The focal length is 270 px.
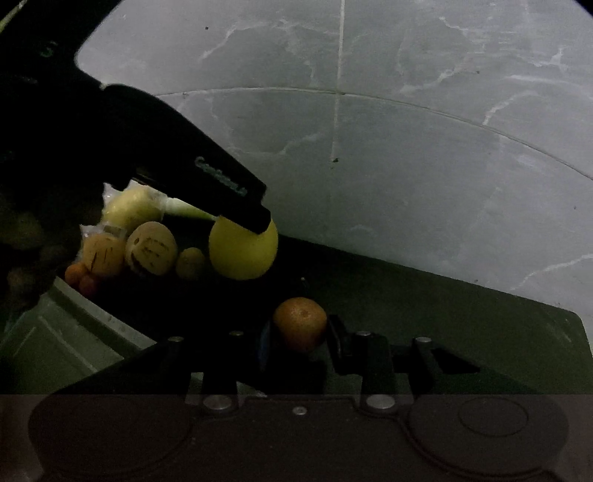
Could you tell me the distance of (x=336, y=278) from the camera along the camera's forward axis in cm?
23.8

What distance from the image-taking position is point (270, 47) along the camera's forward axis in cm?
17.4

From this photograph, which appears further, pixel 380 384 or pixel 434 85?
pixel 434 85

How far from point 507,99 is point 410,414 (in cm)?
21.5

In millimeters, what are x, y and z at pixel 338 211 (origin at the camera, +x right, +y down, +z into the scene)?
(40, -42, 259)

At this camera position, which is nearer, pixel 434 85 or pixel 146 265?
pixel 434 85

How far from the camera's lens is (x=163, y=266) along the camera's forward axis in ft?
0.677

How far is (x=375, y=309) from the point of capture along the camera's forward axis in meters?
0.213

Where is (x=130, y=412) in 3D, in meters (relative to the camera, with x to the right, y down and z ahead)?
(-0.036, 0.034, 0.045)

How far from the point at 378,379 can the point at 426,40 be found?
20.4cm

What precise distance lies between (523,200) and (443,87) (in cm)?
12.5

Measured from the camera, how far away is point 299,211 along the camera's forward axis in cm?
27.4

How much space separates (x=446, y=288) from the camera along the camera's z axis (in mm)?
230

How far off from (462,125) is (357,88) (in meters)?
0.087

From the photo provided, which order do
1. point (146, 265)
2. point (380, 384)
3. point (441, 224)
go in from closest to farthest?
point (380, 384)
point (146, 265)
point (441, 224)

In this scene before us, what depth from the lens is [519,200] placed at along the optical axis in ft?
0.603

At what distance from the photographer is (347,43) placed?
154mm

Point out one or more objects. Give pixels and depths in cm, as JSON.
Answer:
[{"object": "lemon", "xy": [242, 254], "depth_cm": 20.3}, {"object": "marbled grey wall", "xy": [407, 148], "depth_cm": 20.0}, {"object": "orange", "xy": [300, 328], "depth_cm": 13.4}]
